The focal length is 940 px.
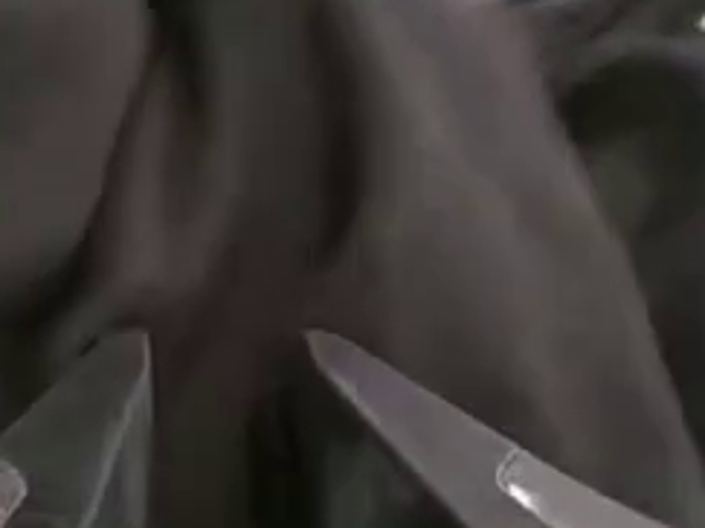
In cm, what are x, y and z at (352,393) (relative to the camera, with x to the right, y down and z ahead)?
(0.0, 1.2, 9.0)

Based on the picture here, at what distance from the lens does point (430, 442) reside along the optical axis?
80 millimetres

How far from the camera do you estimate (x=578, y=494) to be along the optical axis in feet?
0.240

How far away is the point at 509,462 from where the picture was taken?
0.078 meters

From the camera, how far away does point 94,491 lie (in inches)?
2.61

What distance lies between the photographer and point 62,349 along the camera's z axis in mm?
113

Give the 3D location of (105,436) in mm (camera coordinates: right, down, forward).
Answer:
(-20, 14, 76)

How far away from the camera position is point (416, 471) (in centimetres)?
7.4

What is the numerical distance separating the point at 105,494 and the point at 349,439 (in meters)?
0.026

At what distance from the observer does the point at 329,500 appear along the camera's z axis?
94 millimetres

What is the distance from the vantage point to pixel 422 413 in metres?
0.086

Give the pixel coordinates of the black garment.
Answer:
(201, 352)
